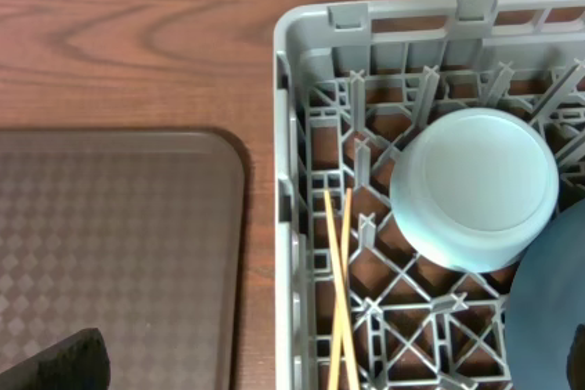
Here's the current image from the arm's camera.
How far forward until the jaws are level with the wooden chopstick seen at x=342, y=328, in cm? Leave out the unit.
19.8
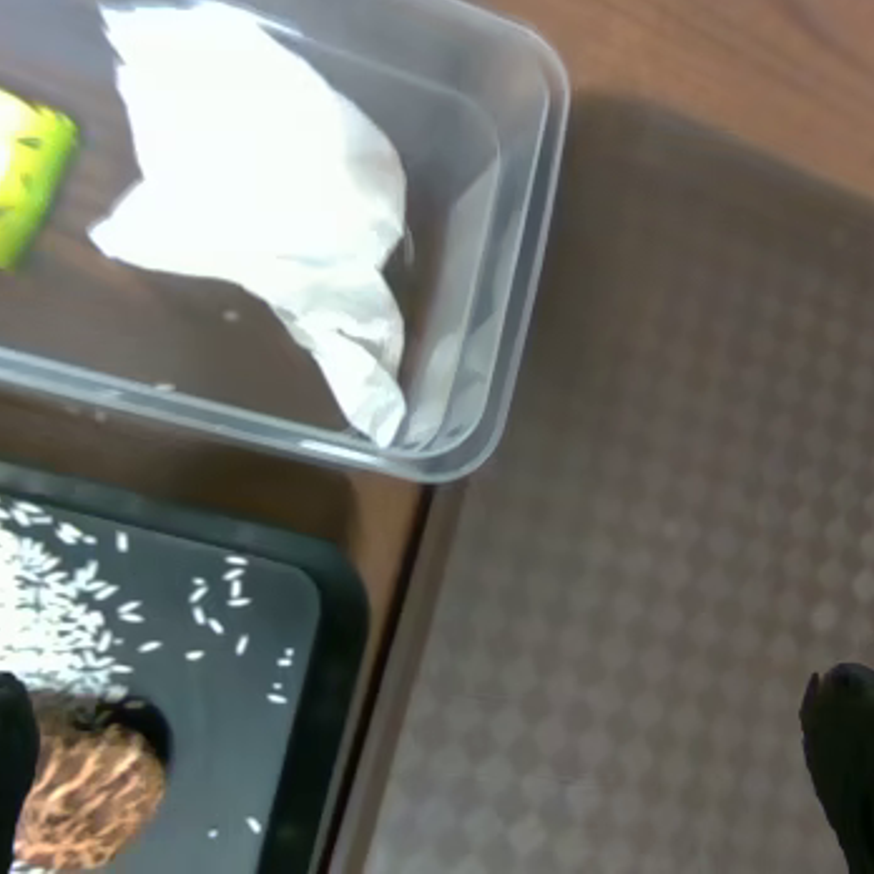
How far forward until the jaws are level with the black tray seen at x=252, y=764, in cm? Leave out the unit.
12.2
